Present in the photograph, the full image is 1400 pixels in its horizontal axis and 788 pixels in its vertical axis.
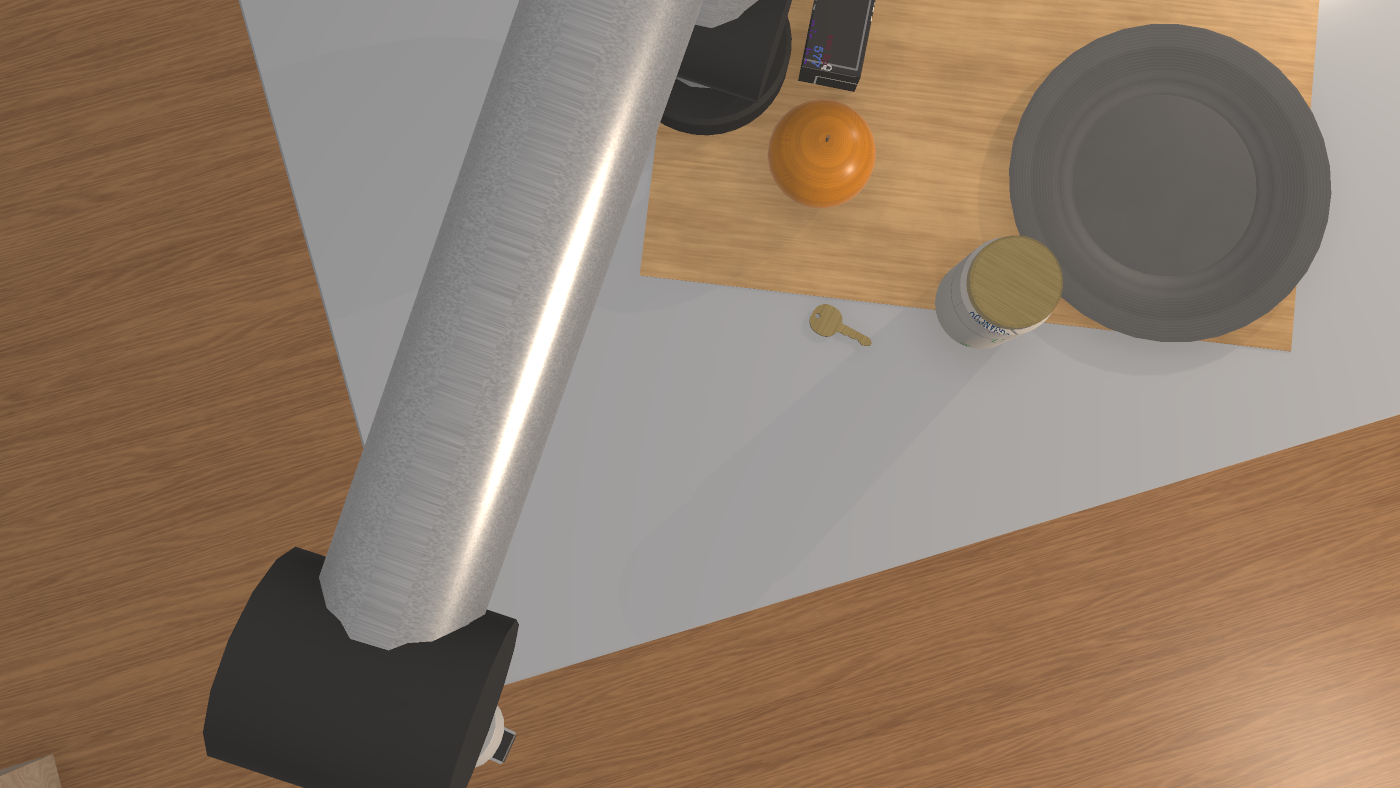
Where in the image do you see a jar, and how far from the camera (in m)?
(999, 292), 0.864 m

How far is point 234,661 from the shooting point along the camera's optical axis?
1.754 feet

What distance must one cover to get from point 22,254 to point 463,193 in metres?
1.477

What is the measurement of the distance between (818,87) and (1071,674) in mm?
1054

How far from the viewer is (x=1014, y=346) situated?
0.980 meters

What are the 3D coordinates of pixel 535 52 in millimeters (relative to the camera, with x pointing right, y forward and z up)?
(-70, 532, 146)

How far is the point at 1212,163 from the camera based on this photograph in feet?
3.238

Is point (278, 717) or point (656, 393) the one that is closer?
point (278, 717)

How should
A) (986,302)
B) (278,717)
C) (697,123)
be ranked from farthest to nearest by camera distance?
(697,123)
(986,302)
(278,717)

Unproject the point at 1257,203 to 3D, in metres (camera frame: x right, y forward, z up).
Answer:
(0.442, 0.984, 0.151)

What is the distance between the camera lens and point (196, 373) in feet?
5.703

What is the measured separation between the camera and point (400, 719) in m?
0.534

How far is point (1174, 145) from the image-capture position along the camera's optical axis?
0.988 m

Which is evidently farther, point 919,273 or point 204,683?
point 204,683

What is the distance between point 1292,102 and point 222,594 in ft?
4.721

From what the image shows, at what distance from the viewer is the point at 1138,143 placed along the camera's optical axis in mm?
987

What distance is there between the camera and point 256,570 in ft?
5.640

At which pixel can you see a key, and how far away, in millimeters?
(834, 324), 975 millimeters

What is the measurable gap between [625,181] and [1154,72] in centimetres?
60.9
